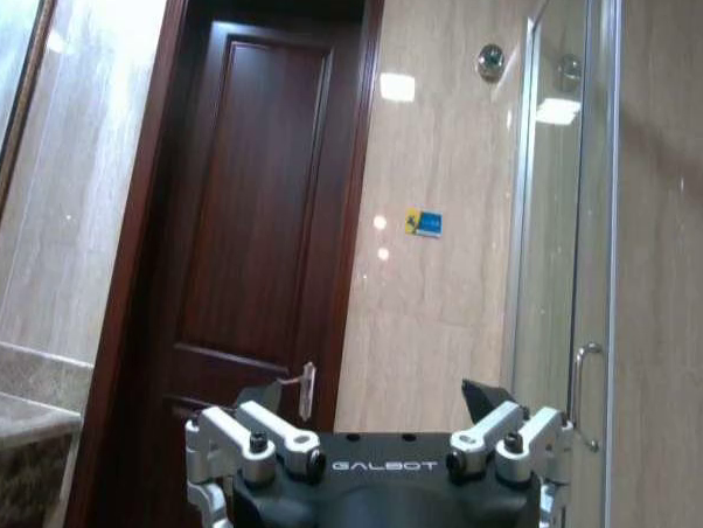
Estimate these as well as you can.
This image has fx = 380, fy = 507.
Point 555,479 is how far from the camera? Roughly is fine.
15 centimetres
Tell me how far into the scene point 328,23 sits, measured from the camera. Roughly is fine.
153 centimetres
quick q: point 275,69 farther from cam than point 132,444? (Y/N)
Y
How far would I have to move to get from point 328,23 to point 354,423 in a straight line? Roughly is fine.
115 centimetres
Less than 82 centimetres from the camera: is that where point 354,423 is? (Y/N)
N
Point 700,67 — depth? Roughly is fine.
132 centimetres
Roughly how far is point 555,479 from point 502,207 in the actual scene? Roughly is fine.
121 centimetres
